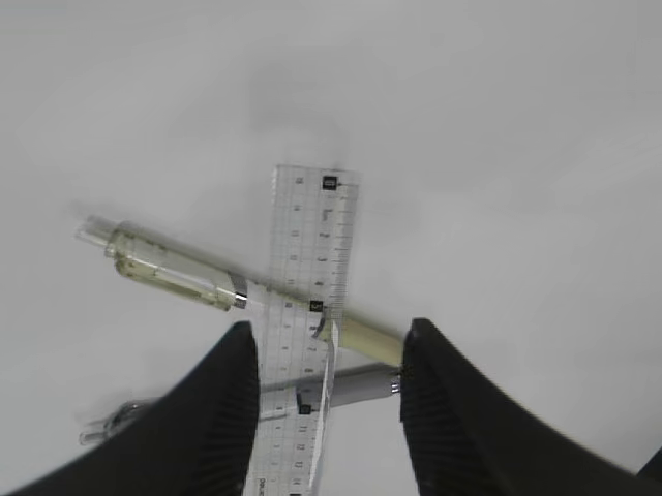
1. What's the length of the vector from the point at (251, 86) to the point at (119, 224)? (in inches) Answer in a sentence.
The 3D distance between the point at (251, 86) and the point at (119, 224) comes to 3 in.
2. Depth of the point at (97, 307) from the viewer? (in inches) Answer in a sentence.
Relative to the camera, the point at (97, 307) sits at a depth of 8 in.
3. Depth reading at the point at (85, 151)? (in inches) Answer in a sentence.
The point at (85, 151) has a depth from the camera of 7 in.
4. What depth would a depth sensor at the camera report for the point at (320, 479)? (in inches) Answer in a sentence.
The scene depth at the point at (320, 479) is 10 in.
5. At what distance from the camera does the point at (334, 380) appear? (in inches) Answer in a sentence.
The point at (334, 380) appears at a camera distance of 9 in.
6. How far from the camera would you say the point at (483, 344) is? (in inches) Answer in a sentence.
The z-distance from the camera to the point at (483, 344) is 9 in.
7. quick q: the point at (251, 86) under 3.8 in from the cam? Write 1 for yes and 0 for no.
0
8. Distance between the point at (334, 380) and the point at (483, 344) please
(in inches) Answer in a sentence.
The distance from the point at (334, 380) to the point at (483, 344) is 3 in.
